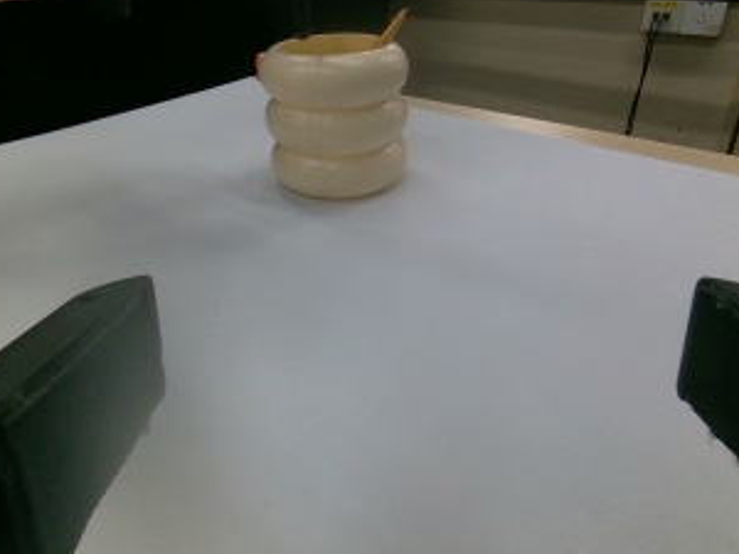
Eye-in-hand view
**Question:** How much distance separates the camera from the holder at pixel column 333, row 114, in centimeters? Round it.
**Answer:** 35 cm

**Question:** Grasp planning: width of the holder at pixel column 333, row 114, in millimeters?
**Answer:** 97 mm

